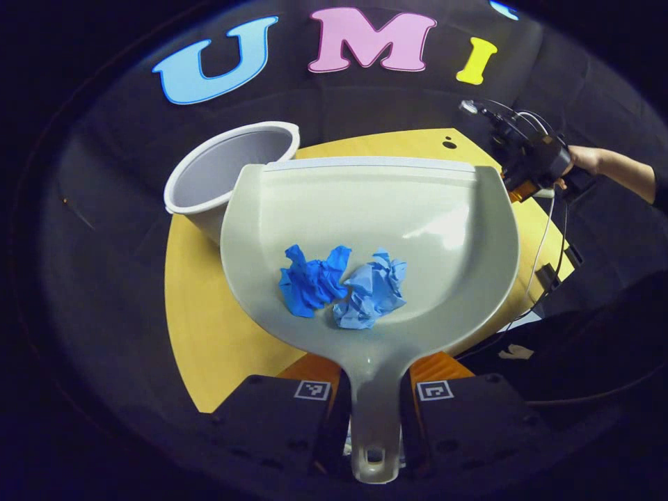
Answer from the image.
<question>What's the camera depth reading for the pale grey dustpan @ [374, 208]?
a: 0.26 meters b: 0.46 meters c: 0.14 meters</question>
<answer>c</answer>
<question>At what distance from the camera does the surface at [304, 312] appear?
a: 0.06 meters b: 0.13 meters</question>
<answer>b</answer>
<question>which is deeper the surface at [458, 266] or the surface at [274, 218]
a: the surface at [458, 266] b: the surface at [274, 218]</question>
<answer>b</answer>
